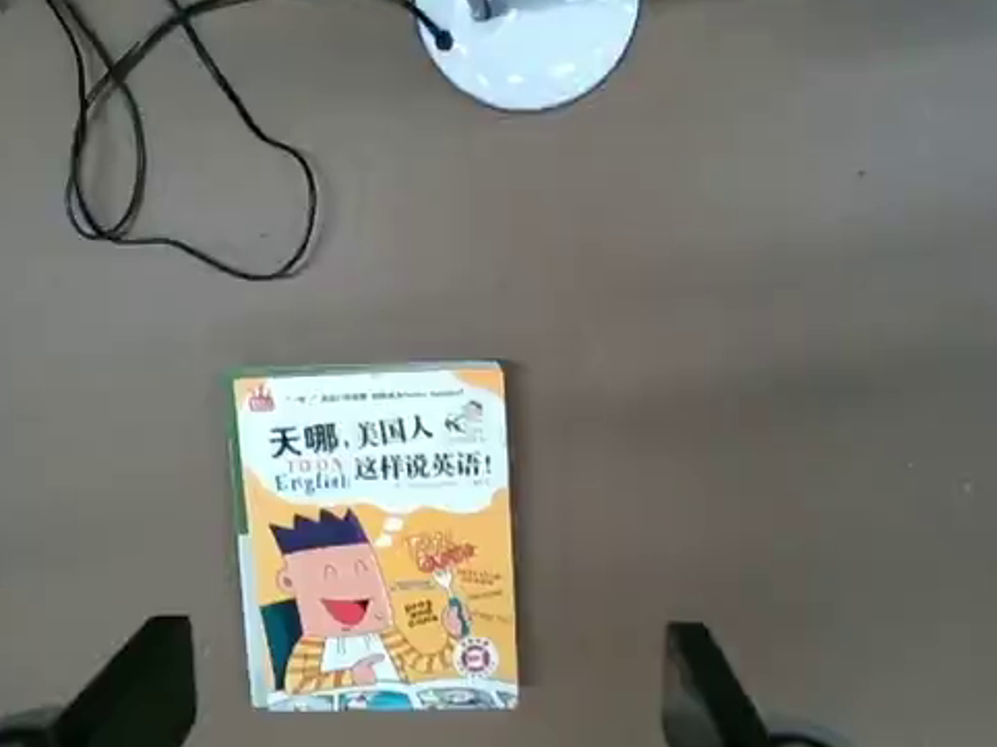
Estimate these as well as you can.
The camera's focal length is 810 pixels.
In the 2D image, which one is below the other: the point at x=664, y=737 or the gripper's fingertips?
The point at x=664, y=737.
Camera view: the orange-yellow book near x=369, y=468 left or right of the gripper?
Left.
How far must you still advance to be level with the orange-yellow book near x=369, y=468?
~37.4 centimetres.
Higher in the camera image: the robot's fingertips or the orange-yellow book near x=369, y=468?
The orange-yellow book near x=369, y=468.
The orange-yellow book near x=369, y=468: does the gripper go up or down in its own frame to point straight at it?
Down.
